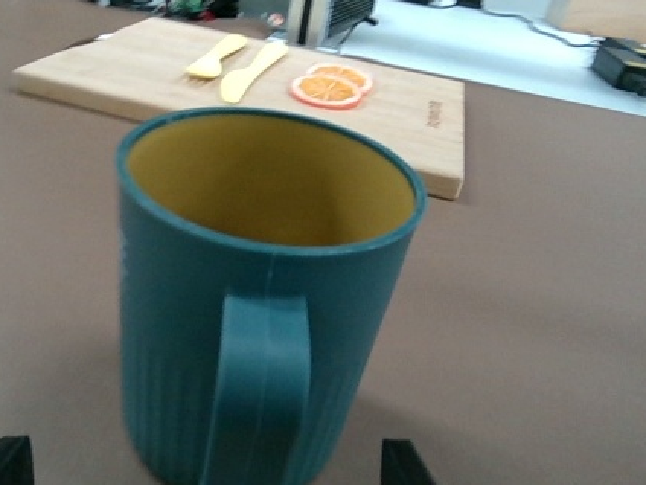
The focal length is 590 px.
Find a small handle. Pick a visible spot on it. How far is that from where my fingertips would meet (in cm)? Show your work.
Where the fingertips would meet: at (206, 472), depth ≈ 16.4 cm
Small handle: at (264, 350), depth ≈ 11.9 cm
Forward = object depth - fingertip depth = 11.9 - 16.4 = -4.5 cm
Right of the fingertips ≈ 1.4 cm
Down from the fingertips ≈ -4.2 cm
Straight-line distance = sqrt(forward^2 + right^2 + down^2) = sqrt((-4.5)^2 + 1.4^2 + (-4.2)^2) = 6.3 cm
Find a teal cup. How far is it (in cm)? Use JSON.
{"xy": [267, 223], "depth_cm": 20.5}
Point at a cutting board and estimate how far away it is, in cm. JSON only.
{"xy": [128, 75], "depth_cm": 45.7}
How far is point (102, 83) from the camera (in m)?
0.432
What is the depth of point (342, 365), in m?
0.153
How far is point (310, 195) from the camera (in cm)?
19.7
